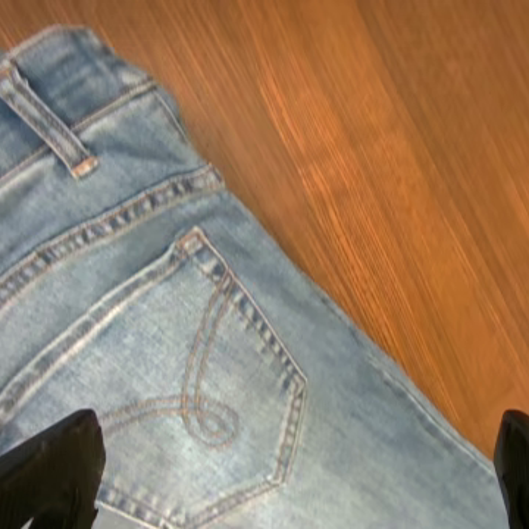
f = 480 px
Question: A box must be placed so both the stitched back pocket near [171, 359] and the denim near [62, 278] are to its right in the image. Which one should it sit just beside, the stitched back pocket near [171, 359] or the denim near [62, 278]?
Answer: The denim.

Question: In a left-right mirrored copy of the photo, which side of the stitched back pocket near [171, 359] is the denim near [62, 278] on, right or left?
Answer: Right.

